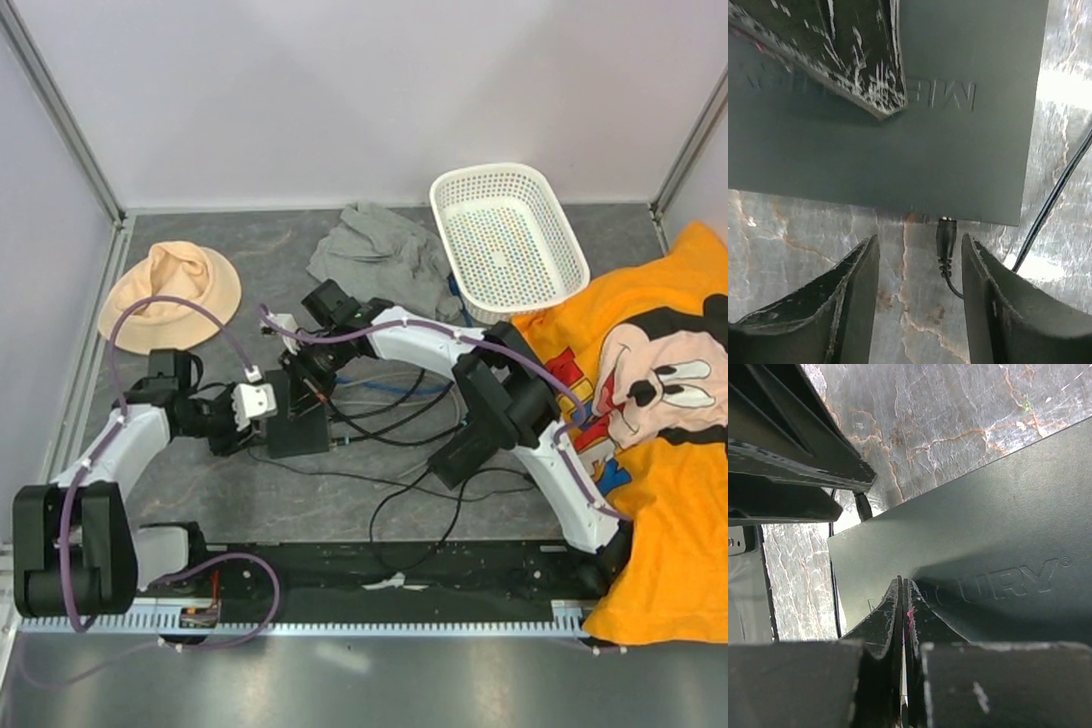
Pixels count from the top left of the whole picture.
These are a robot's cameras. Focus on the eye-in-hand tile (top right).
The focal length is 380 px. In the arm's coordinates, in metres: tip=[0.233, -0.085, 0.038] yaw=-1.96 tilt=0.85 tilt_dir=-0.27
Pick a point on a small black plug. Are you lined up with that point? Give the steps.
Small black plug: pixel (946, 241)
Going straight down, the gripper lands at: (930, 234)
Offset right in the image ≈ 0.009 m
Offset up in the image ≈ -0.003 m
Image right, in the arm's axes = (cos(yaw), sin(yaw)) = (cos(-1.96), sin(-1.96)) = (-0.379, -0.925)
Image up, in the arm's axes = (-sin(yaw), cos(yaw)) = (0.925, -0.379)
Move = offset right × image right + offset up × image up = 0.009 × (-0.379, -0.925) + (-0.003) × (0.925, -0.379) = (-0.006, -0.007) m
Target = tip + move = (0.233, -0.085) + (-0.006, -0.007) = (0.227, -0.092) m
Distance to move = √((-0.006)² + (-0.007)²) = 0.009 m
Lined up (within 0.02 m)? 0.009 < 0.02, so yes
